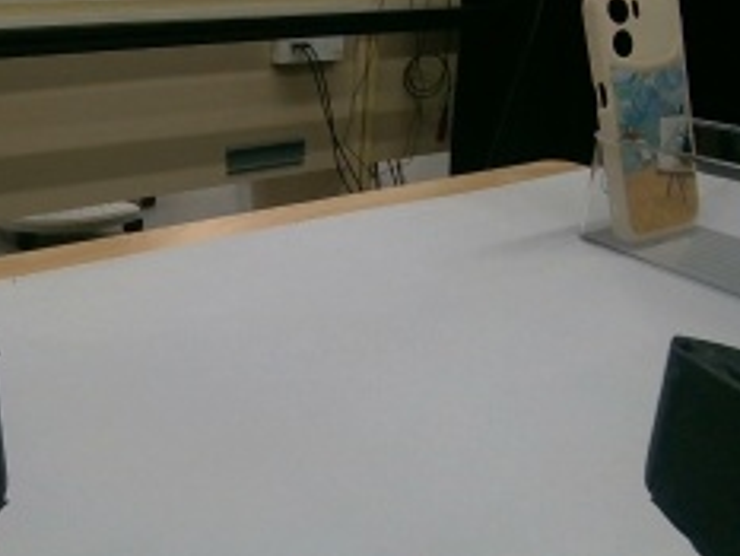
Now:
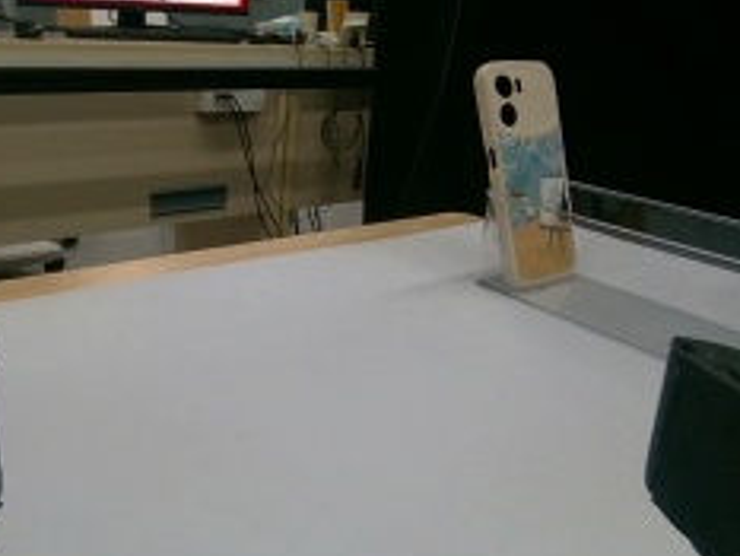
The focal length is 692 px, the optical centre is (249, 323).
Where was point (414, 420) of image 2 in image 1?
[511, 396]
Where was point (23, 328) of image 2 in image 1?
[85, 295]
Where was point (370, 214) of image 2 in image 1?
[457, 165]
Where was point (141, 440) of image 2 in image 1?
[206, 415]
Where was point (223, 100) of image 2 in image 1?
[300, 49]
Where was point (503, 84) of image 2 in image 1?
[617, 7]
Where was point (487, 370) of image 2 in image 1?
[595, 337]
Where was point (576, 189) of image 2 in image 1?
[700, 127]
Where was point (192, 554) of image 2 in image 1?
[259, 547]
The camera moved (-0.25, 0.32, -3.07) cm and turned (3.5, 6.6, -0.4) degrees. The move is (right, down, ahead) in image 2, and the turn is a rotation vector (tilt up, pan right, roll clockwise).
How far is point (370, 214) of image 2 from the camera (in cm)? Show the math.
Same point in image 1: (457, 165)
Lens distortion: small
Corrected for the turn = (457, 165) rotated by (-3.5, -6.6, 0.4) degrees = (372, 214)
Shift in x = 372 − 370 = 2 px, too small to triangulate
Depth ≈ 168.0 cm
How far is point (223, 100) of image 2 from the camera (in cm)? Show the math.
Same point in image 1: (300, 49)
Lens distortion: small
Corrected for the turn = (300, 49) rotated by (-3.5, -6.6, 0.4) degrees = (222, 97)
Shift in y = 97 − 100 = -3 px, too small to triangulate
Depth ≈ 162.3 cm
